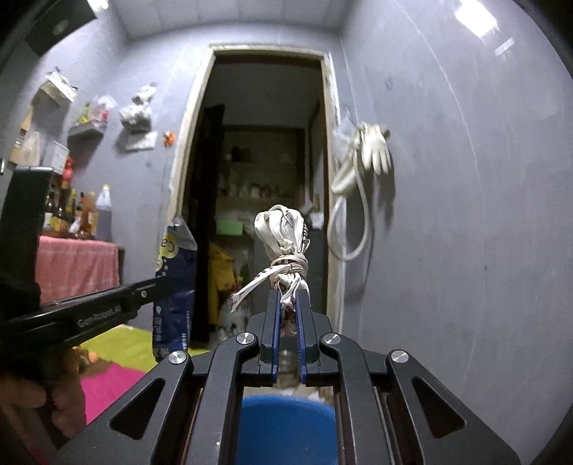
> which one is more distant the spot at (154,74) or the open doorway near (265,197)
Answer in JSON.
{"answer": "open doorway near (265,197)"}
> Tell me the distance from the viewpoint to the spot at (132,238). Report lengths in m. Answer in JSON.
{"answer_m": 0.798}
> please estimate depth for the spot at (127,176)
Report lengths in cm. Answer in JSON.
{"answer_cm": 80.8}
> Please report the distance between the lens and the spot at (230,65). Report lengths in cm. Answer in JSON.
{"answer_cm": 120.9}
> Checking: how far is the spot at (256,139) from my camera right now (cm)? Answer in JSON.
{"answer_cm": 223.1}
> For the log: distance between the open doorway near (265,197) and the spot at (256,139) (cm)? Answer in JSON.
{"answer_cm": 68.3}
